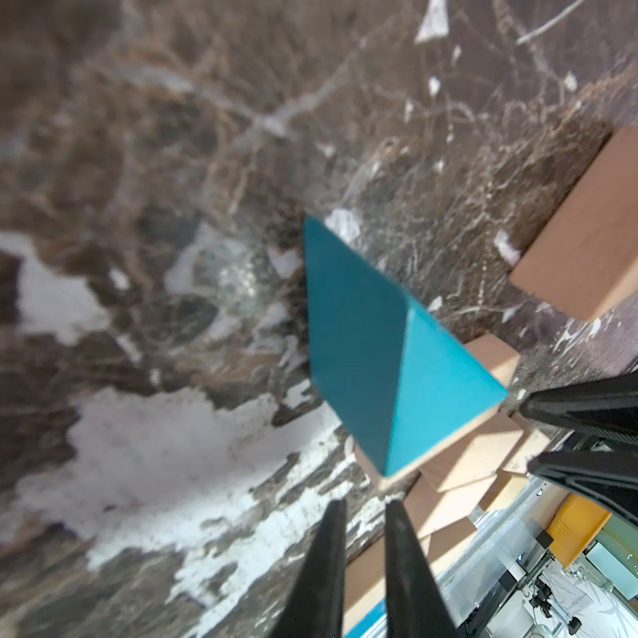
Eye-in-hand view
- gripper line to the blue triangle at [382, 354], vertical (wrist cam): up: 2.3 inches
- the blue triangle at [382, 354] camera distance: 2.2 inches
